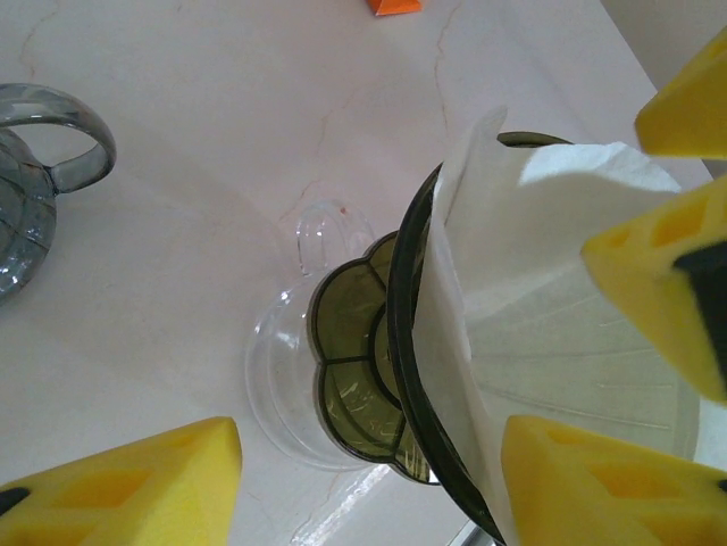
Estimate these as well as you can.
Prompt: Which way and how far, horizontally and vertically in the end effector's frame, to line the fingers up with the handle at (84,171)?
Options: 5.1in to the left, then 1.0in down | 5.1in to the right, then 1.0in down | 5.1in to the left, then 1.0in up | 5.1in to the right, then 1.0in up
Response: 5.1in to the left, then 1.0in up

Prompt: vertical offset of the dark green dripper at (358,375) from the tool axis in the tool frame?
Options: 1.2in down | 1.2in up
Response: 1.2in down

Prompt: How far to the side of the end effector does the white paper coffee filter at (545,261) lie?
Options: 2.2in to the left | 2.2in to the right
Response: 2.2in to the right

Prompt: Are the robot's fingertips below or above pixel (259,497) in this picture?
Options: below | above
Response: above

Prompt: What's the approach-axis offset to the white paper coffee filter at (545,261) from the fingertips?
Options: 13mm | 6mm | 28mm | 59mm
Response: 59mm

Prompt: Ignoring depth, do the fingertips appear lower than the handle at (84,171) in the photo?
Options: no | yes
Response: yes

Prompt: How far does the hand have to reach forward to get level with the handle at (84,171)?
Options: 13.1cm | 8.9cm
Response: 13.1cm

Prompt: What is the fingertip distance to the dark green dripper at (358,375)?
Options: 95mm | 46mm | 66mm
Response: 66mm

